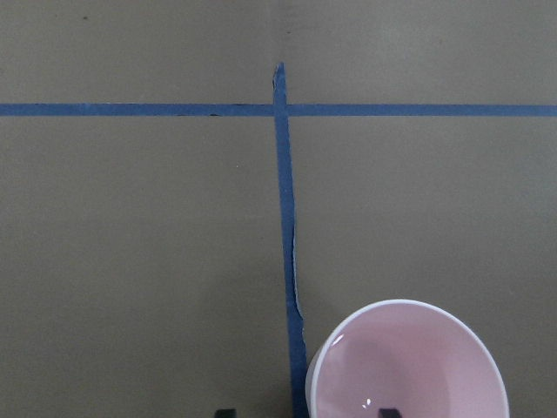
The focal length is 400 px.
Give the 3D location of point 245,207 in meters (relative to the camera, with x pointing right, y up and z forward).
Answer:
(-0.022, 0.002, 0.265)

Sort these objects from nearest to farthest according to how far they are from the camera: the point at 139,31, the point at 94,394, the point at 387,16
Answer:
the point at 94,394 < the point at 139,31 < the point at 387,16

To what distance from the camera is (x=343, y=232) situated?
0.869ft

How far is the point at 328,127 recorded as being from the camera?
0.290 meters

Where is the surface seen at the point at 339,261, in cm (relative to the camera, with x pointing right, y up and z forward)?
(3.9, -3.2, 25.8)

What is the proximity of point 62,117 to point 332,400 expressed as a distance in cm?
25.2

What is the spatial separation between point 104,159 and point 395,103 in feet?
0.689

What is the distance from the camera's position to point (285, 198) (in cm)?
26.9

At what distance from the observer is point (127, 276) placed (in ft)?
0.802

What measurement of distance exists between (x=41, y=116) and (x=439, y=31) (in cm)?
30.8

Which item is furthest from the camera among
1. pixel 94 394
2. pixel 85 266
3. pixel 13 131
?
pixel 13 131

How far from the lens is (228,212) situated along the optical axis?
26.3 cm

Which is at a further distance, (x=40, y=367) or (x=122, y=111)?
(x=122, y=111)

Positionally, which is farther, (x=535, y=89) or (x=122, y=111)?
(x=535, y=89)

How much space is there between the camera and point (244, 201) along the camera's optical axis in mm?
266

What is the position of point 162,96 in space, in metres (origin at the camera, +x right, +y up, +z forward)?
(-0.083, 0.082, 0.287)

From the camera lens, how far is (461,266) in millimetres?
264

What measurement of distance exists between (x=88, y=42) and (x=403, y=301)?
11.06 inches

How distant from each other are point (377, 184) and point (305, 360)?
0.412 ft

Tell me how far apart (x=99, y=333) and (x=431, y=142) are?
25.2 centimetres

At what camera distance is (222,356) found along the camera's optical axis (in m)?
0.234

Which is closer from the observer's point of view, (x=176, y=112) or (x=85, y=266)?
(x=85, y=266)

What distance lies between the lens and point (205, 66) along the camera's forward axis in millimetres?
298
